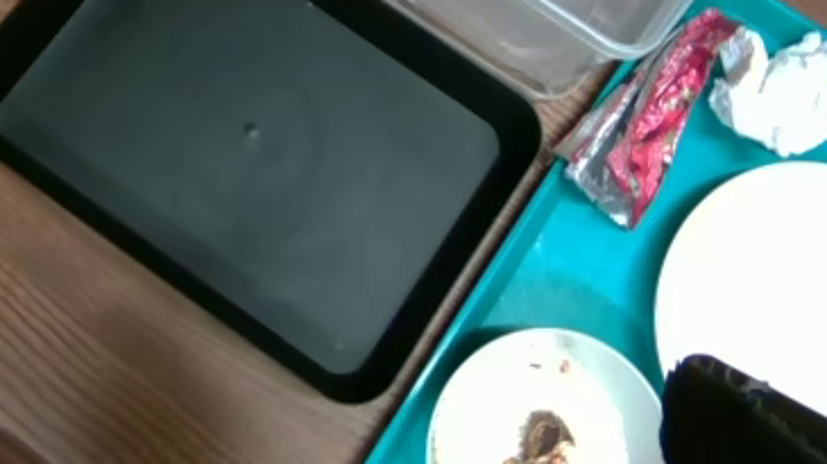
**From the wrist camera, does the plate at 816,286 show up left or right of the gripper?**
right

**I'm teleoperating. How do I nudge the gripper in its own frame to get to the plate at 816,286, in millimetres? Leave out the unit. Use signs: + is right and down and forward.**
281, 189, 258

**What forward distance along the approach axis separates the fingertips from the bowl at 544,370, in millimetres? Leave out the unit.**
218

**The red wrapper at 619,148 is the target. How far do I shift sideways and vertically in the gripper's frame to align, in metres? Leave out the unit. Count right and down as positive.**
0.164, 0.114

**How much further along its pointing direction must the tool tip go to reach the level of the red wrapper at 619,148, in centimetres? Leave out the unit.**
28.3

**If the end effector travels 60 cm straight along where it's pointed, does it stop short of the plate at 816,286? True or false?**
false

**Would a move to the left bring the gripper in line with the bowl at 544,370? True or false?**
false

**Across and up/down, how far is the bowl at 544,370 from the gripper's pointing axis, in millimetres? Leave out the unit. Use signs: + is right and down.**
119, 211

